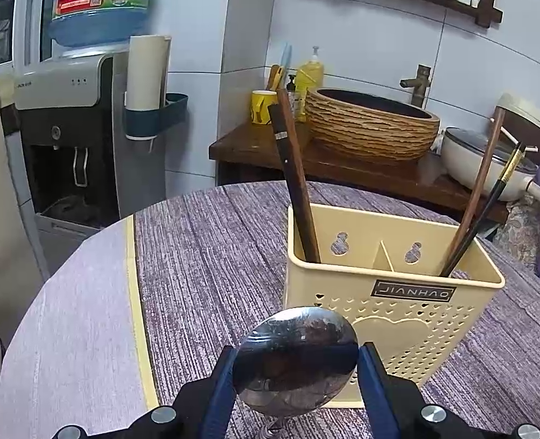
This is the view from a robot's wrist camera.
z offset the surface at (67, 254) from the surface at (519, 338): 19.4 in
the surface at (119, 216) distance from the surface at (519, 338): 33.6 in
camera proximity the surface at (157, 311) vs the surface at (107, 353): The surface at (107, 353)
measured depth of the surface at (335, 336): 4.3 in
